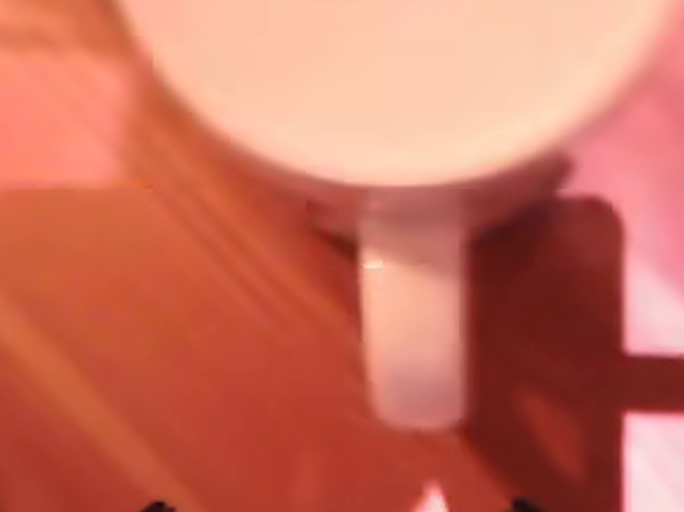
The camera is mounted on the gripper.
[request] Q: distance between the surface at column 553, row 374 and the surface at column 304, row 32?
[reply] 9.9 centimeters.
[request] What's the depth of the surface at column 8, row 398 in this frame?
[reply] 21.5 centimeters.
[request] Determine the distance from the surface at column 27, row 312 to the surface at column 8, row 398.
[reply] 1.8 centimeters.
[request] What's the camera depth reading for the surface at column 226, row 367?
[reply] 21.1 centimeters.
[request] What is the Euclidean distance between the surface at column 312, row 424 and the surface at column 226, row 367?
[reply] 2.0 centimeters.
